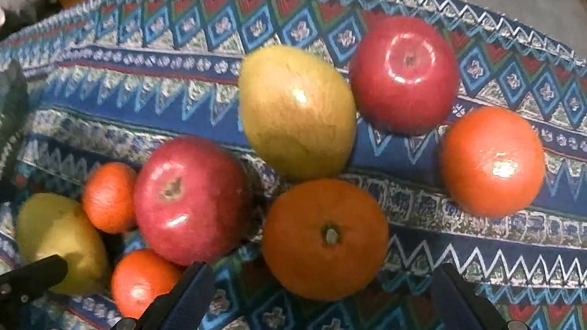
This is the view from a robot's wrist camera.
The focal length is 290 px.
Question: Looking at the picture, what's the actual width of the large orange located at (x=325, y=231) in centimeters?
Answer: Around 5.9 cm.

Question: If I'm looking through this camera, how far away is the red apple located at (x=191, y=188) in centimeters?
Answer: Around 12.7 cm.

Question: I need the actual distance from the large orange located at (x=325, y=231) to the small orange located at (x=110, y=188), not the on-screen one. (Unit: centimeters)
Answer: Around 13.1 cm.

